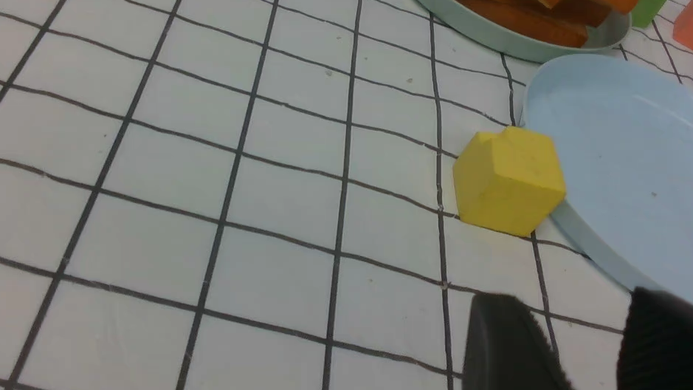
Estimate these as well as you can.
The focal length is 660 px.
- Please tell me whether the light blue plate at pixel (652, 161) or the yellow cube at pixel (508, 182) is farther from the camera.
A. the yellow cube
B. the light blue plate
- B.
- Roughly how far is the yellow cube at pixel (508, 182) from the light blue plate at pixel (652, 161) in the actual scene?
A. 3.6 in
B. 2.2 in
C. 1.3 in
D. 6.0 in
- D.
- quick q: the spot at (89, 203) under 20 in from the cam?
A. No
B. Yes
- B.
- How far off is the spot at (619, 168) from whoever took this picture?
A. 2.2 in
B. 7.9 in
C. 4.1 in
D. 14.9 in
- D.
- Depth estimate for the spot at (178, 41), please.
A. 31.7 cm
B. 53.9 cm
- A.
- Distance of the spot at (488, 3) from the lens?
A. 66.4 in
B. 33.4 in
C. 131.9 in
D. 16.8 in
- D.
